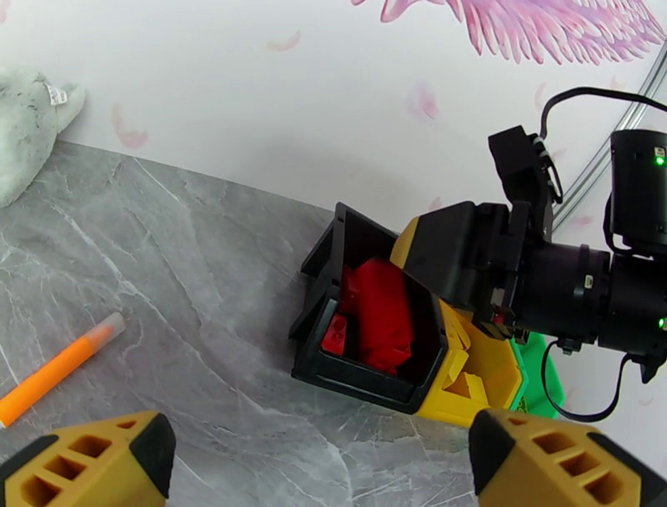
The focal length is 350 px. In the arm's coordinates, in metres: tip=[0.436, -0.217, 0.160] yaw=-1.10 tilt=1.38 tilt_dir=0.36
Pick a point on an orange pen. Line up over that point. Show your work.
Orange pen: pixel (49, 375)
Where the gripper would land: (206, 497)
Gap right in the image ≈ -0.122 m
Gap up in the image ≈ 0.038 m
Image right, in the arm's axes = (cos(yaw), sin(yaw)) = (cos(-1.10), sin(-1.10)) = (0.454, -0.891)
Image up, in the arm's axes = (-sin(yaw), cos(yaw)) = (0.891, 0.454)
Move = gap right × image right + gap up × image up = -0.122 × (0.454, -0.891) + 0.038 × (0.891, 0.454) = (-0.022, 0.126) m
Goal = tip + move = (0.436, -0.217) + (-0.022, 0.126) = (0.414, -0.091) m
Distance to move = √((-0.022)² + 0.126²) = 0.128 m
Lined up before the move (within 0.02 m)? 0.128 ≥ 0.02, so no
